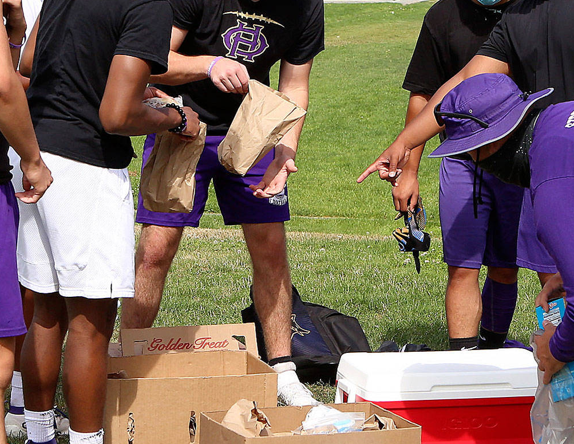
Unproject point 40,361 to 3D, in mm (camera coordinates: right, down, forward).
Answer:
(-946, 536, 4057)

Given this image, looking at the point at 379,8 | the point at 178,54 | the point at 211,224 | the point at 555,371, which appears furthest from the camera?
the point at 379,8

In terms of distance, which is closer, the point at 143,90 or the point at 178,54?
the point at 143,90

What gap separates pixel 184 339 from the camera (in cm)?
473

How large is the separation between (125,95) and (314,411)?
137 centimetres

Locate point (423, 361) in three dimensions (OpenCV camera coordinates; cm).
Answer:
(57, 58, 437)

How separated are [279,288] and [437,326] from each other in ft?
5.01

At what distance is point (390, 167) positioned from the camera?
482 cm

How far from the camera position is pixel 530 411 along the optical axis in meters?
3.94

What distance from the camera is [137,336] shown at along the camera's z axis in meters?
4.69

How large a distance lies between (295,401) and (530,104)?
225cm

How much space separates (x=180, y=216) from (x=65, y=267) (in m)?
1.18

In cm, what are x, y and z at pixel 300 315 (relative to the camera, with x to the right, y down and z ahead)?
(7, 50, 559)

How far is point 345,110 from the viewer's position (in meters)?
17.3

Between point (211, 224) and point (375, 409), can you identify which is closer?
point (375, 409)

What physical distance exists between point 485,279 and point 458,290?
2.01 metres

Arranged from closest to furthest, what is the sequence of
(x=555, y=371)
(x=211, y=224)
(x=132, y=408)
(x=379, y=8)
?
1. (x=555, y=371)
2. (x=132, y=408)
3. (x=211, y=224)
4. (x=379, y=8)

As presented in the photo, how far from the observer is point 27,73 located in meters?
4.37

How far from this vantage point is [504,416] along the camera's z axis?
4.24m

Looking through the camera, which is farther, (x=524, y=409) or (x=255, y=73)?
(x=255, y=73)

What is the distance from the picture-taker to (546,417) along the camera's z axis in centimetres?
366

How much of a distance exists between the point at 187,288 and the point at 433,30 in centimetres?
267

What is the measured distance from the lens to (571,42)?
4.15 metres
